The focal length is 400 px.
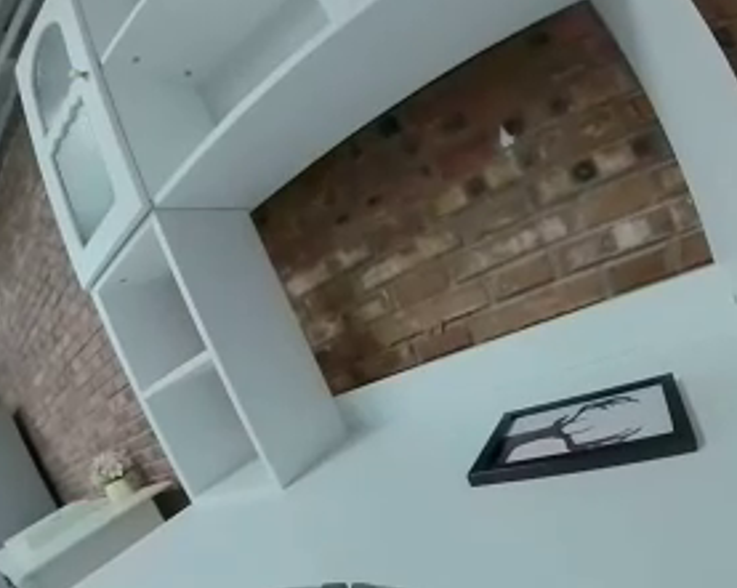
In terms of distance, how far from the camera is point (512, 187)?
68.4 centimetres

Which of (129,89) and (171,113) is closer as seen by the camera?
(129,89)

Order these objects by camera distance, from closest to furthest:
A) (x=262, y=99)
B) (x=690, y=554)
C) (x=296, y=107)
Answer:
(x=690, y=554), (x=262, y=99), (x=296, y=107)

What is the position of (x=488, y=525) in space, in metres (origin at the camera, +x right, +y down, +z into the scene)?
(0.101, 0.184, 0.283)

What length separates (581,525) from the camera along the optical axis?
0.768 feet

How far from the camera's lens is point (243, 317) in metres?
0.678

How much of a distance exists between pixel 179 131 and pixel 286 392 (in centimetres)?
54.4

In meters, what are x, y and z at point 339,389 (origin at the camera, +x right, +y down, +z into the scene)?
(-0.066, 0.215, 0.885)

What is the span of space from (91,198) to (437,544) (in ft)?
2.691

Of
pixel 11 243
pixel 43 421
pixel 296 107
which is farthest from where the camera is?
pixel 43 421

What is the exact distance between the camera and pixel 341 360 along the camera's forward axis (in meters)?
0.872

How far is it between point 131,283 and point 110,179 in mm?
240

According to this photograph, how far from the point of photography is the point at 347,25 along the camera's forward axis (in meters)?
0.438

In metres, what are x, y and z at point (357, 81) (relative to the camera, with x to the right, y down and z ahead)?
(-0.013, -0.301, 0.559)

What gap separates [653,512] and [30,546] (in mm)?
1731

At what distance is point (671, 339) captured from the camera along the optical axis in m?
0.502

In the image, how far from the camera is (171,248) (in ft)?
2.020

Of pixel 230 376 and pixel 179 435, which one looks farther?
pixel 179 435

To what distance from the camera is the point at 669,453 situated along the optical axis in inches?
10.31

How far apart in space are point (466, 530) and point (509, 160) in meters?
0.599

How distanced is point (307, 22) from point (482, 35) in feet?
1.139

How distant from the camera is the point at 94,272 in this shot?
70.5 centimetres

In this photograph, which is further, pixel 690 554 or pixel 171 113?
pixel 171 113
